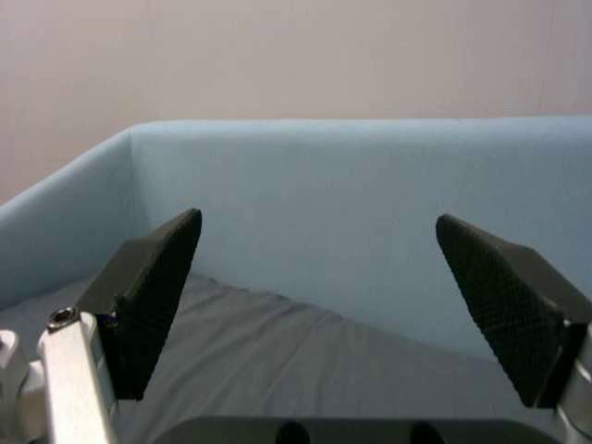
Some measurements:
Estimate depth: the spot at (534, 148). [cm] Just the number.
31.8
Check which of the spot at (529, 156) and the spot at (517, 363) is farther from the camera.
spot at (529, 156)
In this picture, how far from the camera is the spot at (516, 287) (cm)? Just the number.
8.6
Report the depth value at the spot at (557, 318). [cm] Just the number.
7.5
what depth is the spot at (563, 354) at
[cm] Just the number.
7.5
How much distance separates the camera from the spot at (573, 406) (cm)? Just the number.
7.5
